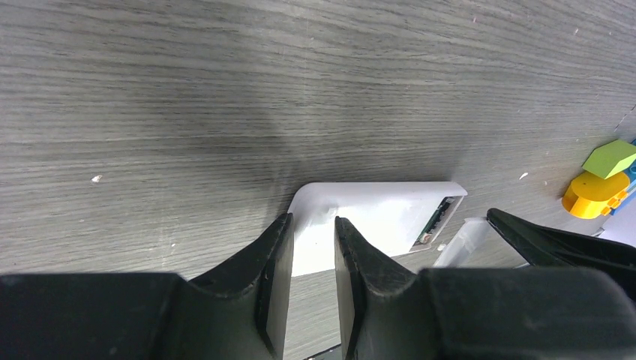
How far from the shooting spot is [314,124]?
140 mm

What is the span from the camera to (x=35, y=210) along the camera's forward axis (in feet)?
0.34

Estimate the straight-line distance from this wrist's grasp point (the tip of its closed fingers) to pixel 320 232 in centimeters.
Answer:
1.9

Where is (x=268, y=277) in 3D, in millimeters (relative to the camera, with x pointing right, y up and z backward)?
(-12, -24, -78)

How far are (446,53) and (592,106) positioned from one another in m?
0.21

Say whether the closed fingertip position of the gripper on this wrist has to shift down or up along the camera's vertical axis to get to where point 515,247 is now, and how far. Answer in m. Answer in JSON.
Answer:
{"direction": "down", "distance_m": 0.020}

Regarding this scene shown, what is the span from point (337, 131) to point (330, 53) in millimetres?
37

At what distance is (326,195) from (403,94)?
6.0 cm

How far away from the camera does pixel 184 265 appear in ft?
0.50

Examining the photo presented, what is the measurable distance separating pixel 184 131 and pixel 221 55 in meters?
0.03

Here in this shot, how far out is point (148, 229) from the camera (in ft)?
0.43

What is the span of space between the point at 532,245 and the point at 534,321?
0.17 m

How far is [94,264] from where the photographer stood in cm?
12.8

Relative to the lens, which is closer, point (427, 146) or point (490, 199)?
point (427, 146)

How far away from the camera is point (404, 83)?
151 mm

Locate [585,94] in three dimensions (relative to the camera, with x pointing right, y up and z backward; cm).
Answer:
(20.9, 6.8, -25.1)

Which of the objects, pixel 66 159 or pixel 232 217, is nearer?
pixel 66 159

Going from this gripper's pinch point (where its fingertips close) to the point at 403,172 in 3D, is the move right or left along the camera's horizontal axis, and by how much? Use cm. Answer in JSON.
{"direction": "right", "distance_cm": 5.4}

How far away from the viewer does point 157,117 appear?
0.11 meters

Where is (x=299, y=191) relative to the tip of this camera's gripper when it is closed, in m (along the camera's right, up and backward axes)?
(-0.006, 0.013, -0.008)

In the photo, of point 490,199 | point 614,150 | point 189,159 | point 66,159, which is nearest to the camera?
point 66,159

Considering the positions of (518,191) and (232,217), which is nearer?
(232,217)

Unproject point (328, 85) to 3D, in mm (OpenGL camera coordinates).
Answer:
(4, 38, -131)

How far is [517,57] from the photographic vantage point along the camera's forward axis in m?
0.18

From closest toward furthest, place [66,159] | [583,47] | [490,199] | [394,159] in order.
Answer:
[66,159] → [394,159] → [583,47] → [490,199]

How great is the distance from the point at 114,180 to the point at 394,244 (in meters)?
0.16

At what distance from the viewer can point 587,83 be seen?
0.794 ft
